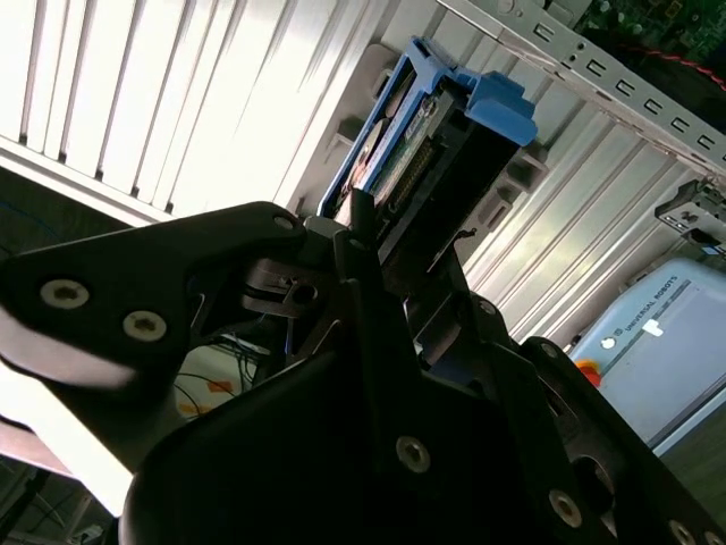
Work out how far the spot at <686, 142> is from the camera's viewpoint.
10.7 inches

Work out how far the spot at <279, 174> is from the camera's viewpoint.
18.7 inches

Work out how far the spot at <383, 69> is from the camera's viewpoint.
15.2 inches

